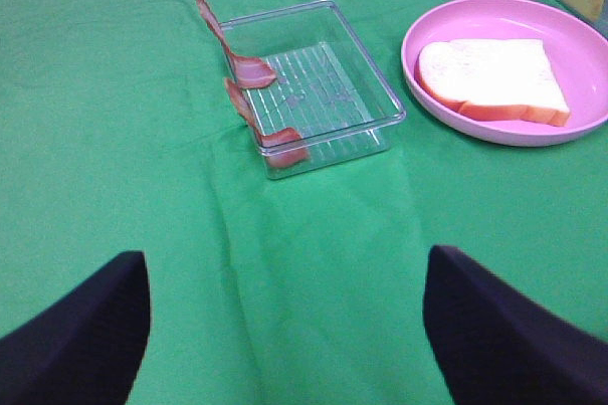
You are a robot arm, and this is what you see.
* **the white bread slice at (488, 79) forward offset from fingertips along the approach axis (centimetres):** 37.2
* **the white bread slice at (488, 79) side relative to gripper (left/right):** right
